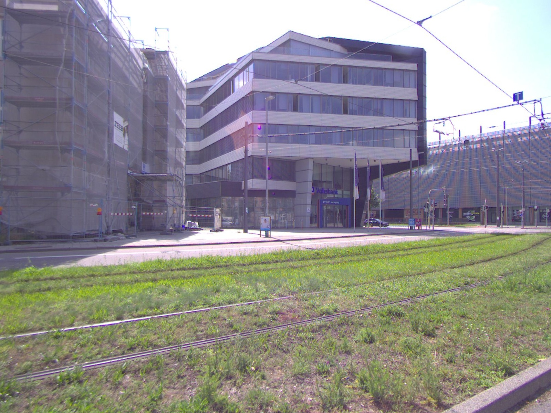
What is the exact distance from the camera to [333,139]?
41752 millimetres

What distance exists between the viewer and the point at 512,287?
664cm

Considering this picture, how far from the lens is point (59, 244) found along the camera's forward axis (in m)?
13.9

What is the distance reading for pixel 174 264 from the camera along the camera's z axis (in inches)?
370

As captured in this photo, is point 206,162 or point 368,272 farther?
point 206,162

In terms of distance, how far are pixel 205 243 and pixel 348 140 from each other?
99.4 ft

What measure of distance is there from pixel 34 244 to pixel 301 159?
31868 mm

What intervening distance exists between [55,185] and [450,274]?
1655 centimetres

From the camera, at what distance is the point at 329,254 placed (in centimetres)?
1272

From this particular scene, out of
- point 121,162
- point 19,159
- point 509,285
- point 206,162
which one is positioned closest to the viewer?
point 509,285

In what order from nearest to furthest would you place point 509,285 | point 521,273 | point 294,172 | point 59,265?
point 509,285 < point 521,273 < point 59,265 < point 294,172

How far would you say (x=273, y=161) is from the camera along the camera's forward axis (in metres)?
41.5

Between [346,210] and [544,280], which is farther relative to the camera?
[346,210]

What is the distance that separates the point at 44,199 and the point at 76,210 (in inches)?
96.5

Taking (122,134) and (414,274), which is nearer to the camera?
(414,274)

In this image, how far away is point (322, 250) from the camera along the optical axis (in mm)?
13165

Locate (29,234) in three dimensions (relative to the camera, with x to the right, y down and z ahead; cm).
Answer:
(-1103, 122, 1530)

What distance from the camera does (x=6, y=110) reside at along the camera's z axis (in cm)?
1598

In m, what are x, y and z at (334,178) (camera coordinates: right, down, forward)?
(9.22, -4.19, 52.40)

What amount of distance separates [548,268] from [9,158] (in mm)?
21232

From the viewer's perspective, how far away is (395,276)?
25.4 ft

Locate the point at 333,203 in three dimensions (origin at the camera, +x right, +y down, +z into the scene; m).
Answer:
(9.11, -0.45, 52.68)

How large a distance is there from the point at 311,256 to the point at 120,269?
20.2 feet
